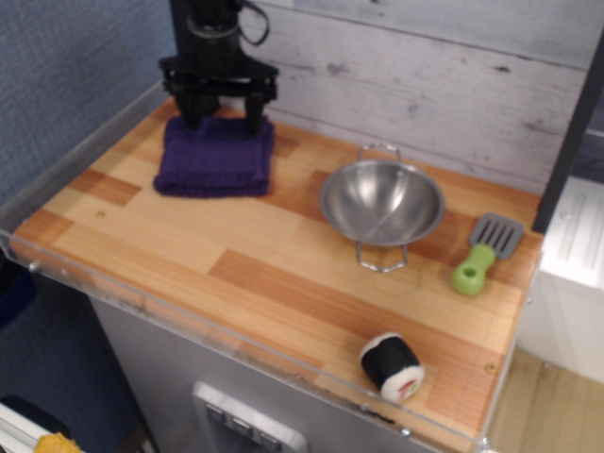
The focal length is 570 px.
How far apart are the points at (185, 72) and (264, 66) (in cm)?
6.7
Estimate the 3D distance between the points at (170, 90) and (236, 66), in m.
0.065
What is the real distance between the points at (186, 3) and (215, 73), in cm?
6.0
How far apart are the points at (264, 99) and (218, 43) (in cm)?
6.9
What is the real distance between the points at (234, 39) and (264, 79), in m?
0.043
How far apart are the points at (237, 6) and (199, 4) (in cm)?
2.8
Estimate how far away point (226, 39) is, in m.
0.448
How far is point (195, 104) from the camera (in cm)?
52.7
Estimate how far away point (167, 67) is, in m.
0.490
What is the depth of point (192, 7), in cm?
43.4
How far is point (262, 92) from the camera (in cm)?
49.4
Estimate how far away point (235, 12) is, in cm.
44.3
